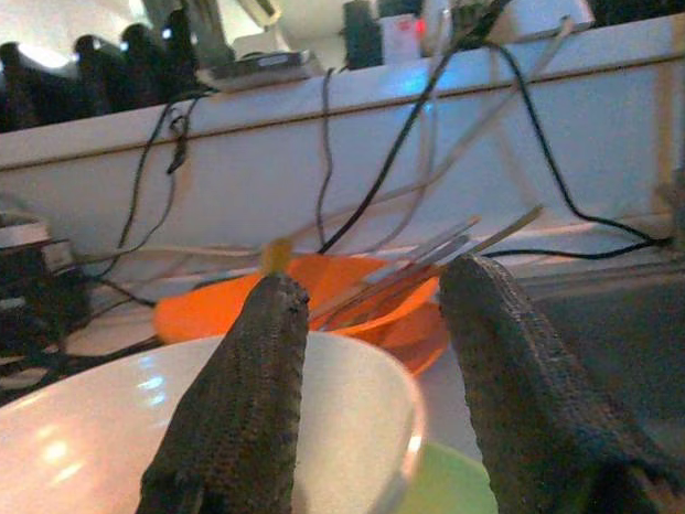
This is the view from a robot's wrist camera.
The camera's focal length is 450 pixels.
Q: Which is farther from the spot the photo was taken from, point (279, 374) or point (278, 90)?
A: point (278, 90)
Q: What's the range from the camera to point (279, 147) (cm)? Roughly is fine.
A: 50
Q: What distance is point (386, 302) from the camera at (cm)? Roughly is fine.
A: 32
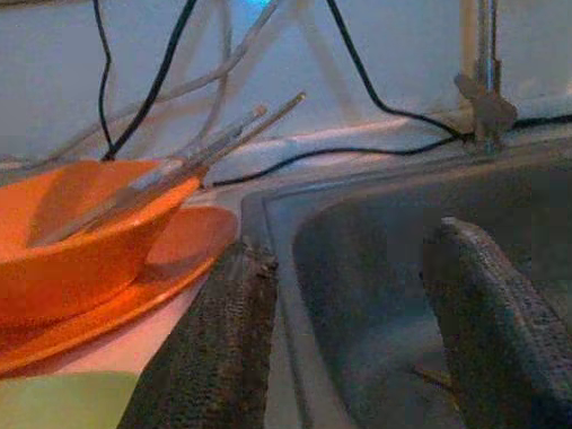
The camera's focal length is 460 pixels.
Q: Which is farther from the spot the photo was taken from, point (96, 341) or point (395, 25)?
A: point (395, 25)
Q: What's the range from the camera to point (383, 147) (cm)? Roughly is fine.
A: 50
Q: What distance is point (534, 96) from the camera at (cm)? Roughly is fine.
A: 52
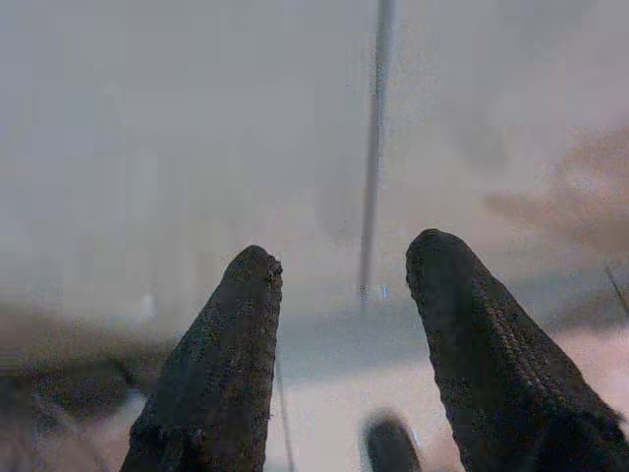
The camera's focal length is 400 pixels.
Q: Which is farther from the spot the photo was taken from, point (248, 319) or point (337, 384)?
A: point (337, 384)
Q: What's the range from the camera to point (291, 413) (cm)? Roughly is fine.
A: 62
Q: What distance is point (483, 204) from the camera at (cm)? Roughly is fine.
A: 28
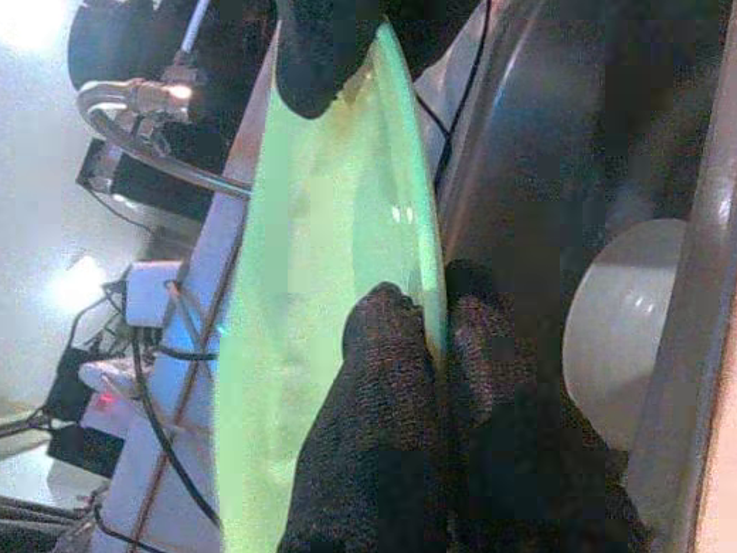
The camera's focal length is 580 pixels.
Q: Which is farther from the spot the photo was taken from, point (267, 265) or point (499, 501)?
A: point (267, 265)
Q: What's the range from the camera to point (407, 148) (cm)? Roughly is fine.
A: 11
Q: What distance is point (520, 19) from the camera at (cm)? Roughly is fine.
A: 55
